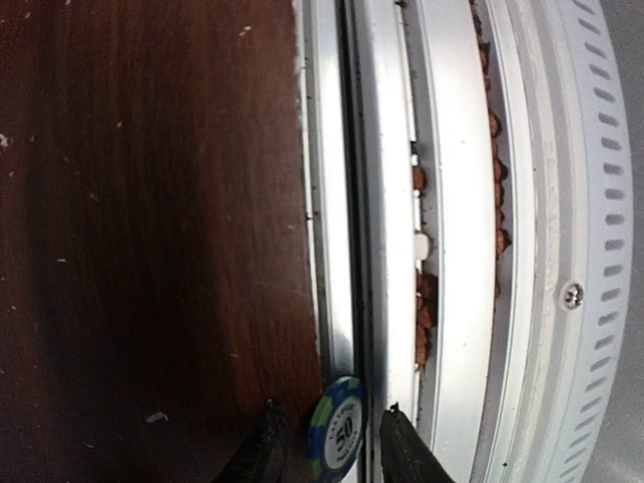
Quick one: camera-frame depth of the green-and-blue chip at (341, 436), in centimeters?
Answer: 10
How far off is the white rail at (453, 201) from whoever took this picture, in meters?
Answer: 0.10
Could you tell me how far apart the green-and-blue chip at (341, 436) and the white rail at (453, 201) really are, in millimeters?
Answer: 81
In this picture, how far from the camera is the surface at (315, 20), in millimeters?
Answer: 88
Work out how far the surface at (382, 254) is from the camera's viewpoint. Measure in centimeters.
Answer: 10
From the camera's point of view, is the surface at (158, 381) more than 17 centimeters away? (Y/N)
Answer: N
